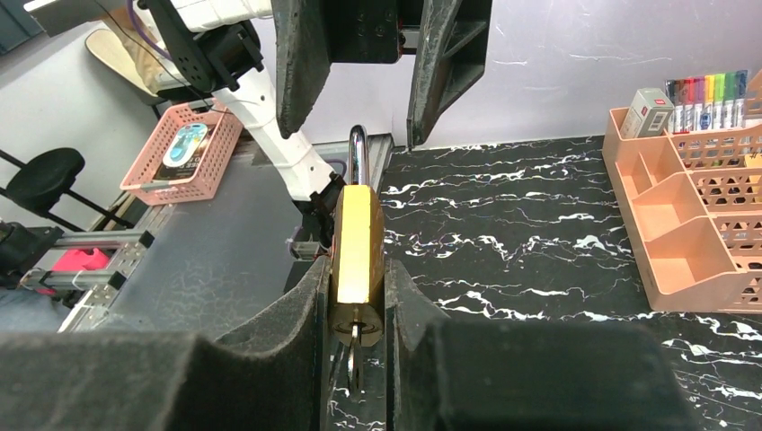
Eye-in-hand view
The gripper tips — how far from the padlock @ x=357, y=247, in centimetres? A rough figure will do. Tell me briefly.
The straight-line distance between the gripper tips and the padlock @ x=357, y=247 is 4 cm.
